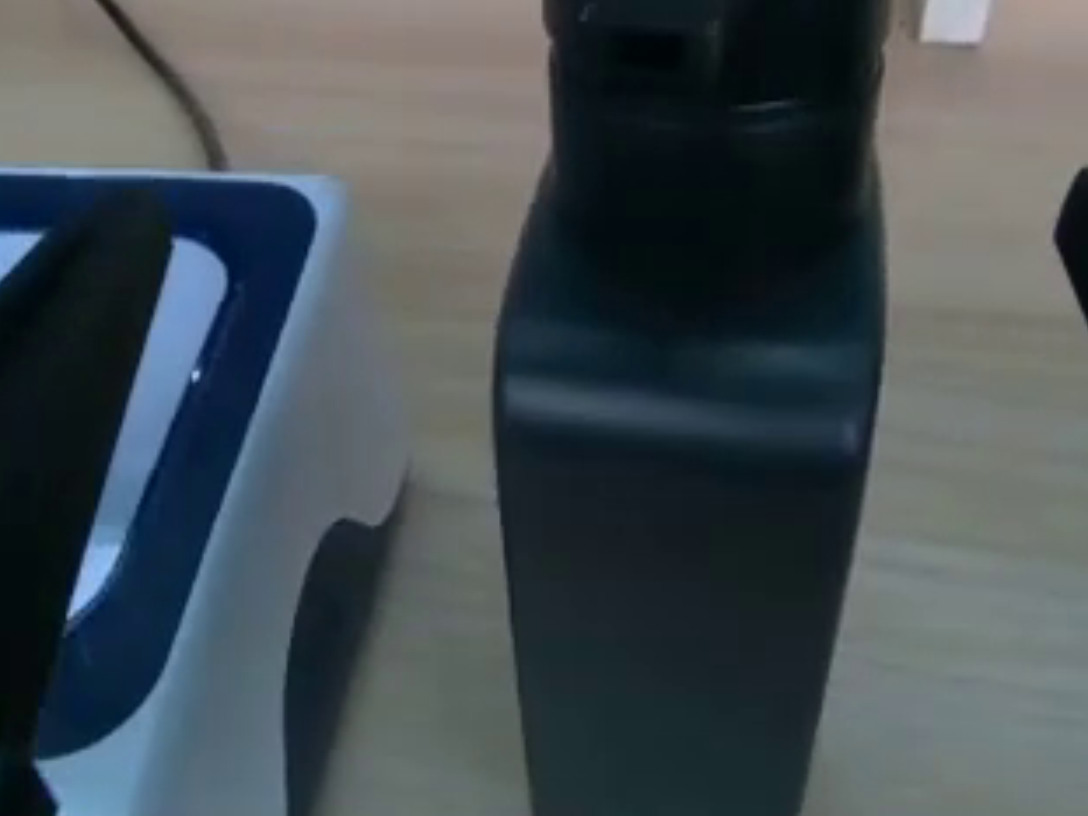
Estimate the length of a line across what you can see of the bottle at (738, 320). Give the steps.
Physical size ≈ 3.5 cm
Opposite edges: (503, 310), (884, 327)
Size in the image = √((884 − 503)² + (327 − 310)²) = 381 px
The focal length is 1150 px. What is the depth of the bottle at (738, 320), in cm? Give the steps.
Depth = focal length × physical size / size in the image = 1150 × 3.5 / 381 = 10.6 cm
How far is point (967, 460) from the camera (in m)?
0.214
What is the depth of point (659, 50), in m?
0.091
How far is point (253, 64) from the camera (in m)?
0.353
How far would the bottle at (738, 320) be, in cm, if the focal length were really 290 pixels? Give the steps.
Depth = focal length × physical size / size in the image = 290 × 3.5 / 381 = 2.7 cm
